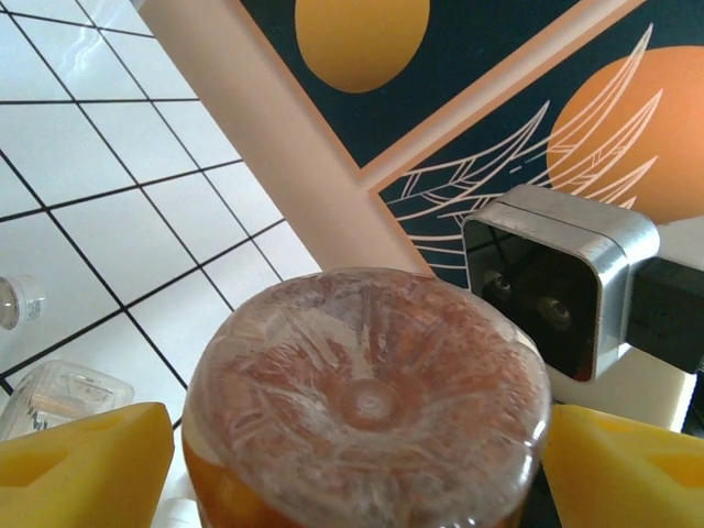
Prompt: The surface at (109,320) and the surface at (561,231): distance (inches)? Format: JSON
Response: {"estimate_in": 13.5}

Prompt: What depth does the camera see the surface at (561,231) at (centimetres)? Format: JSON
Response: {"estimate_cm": 10.4}

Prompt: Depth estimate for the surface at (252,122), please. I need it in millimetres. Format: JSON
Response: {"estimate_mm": 645}

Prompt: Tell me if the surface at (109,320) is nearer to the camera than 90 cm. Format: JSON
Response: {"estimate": true}

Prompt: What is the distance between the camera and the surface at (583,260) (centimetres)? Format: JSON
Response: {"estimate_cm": 9.5}

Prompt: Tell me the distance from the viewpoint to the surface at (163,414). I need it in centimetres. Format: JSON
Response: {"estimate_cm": 9.0}

